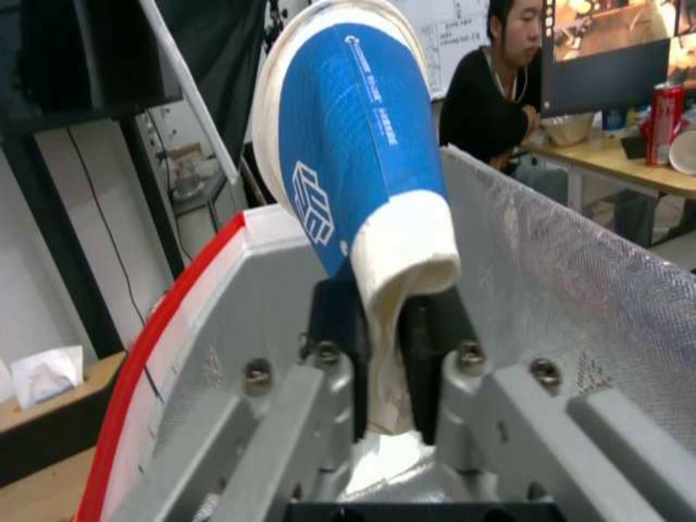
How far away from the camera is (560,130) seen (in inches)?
46.19

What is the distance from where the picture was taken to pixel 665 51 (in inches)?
36.71

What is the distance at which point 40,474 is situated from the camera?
1.904 ft

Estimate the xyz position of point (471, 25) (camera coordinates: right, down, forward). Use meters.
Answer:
(0.821, -1.164, 2.276)

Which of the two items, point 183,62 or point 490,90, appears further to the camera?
point 490,90

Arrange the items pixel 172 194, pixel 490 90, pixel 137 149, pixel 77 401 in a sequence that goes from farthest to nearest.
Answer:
pixel 172 194 → pixel 490 90 → pixel 137 149 → pixel 77 401

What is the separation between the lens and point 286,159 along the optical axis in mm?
141

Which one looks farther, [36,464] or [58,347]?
[58,347]

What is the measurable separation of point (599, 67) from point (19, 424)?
149.3cm

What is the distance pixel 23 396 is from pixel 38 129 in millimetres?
376

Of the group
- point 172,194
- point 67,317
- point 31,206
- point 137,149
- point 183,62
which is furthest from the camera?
point 172,194

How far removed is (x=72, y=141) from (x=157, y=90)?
296 mm

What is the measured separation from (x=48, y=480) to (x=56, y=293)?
37.5cm

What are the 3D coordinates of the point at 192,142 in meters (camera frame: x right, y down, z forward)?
(-0.979, -0.561, 2.198)

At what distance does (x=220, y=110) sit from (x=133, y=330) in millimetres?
575

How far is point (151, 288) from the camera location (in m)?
1.201

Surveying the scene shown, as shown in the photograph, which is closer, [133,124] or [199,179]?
[133,124]

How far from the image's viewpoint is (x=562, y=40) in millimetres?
1036

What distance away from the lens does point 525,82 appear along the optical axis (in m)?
1.405

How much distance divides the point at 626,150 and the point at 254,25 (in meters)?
1.208

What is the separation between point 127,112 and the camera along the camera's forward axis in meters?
0.965

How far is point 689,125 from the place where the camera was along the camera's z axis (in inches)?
35.61

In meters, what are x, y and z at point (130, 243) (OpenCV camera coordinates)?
(-0.700, -0.042, 1.124)
